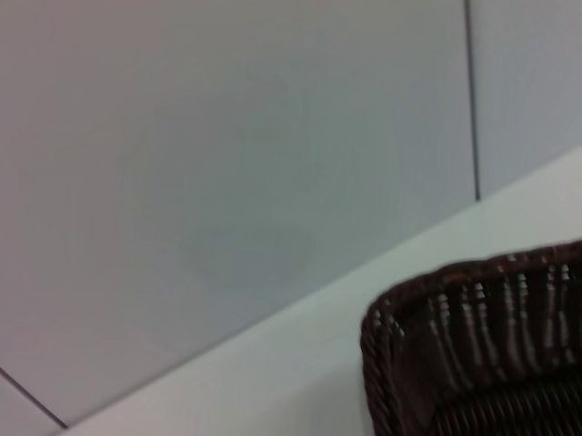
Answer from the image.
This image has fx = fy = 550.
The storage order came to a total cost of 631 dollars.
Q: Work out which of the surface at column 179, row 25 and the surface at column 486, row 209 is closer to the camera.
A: surface at column 179, row 25
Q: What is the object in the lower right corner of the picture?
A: A dark brown woven basket
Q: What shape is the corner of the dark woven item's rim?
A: Rounded
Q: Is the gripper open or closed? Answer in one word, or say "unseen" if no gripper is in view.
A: Unseen
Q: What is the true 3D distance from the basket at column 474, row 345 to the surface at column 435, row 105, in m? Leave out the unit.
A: 0.195
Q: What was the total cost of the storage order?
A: 631 dollars
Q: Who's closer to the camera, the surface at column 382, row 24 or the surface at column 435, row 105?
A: surface at column 382, row 24
